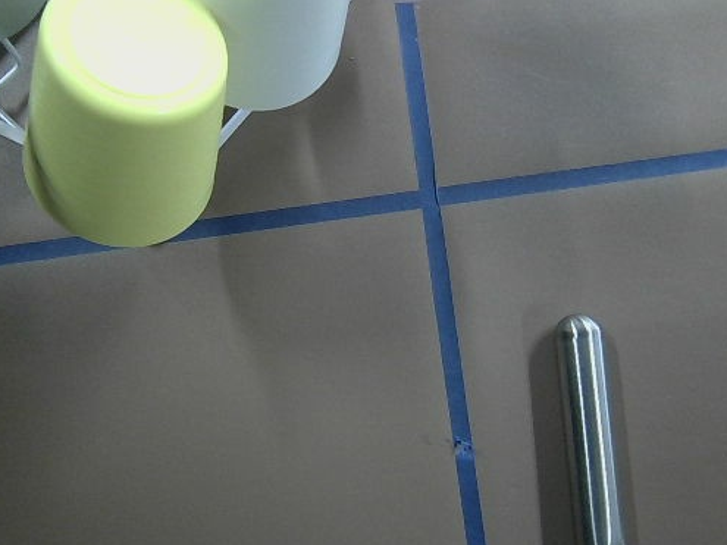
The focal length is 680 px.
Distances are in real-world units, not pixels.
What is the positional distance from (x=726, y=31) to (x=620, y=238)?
123 mm

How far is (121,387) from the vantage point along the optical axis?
0.352m

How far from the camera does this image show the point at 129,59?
0.207m

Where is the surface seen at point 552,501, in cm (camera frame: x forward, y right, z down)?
(35.9, 10.0, 12.1)

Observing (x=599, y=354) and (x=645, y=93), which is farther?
(x=645, y=93)

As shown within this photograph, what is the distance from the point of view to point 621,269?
0.366 meters

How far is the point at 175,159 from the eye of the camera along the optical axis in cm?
22.8

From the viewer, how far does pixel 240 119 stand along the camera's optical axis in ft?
1.180

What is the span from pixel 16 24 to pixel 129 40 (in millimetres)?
115

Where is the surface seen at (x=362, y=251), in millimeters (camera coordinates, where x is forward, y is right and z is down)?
(361, -1, -11)

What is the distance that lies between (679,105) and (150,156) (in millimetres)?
284

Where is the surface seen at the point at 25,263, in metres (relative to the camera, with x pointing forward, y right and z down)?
(0.353, -0.178, -0.005)

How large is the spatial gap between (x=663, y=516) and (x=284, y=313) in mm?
227

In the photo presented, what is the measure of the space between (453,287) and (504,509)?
0.394 ft

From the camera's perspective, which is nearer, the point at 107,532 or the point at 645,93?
the point at 107,532

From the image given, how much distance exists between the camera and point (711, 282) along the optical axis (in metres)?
0.368

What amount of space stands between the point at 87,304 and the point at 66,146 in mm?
154

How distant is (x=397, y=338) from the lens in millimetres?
360

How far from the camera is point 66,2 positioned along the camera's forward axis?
0.205m

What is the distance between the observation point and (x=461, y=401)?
36.0 cm
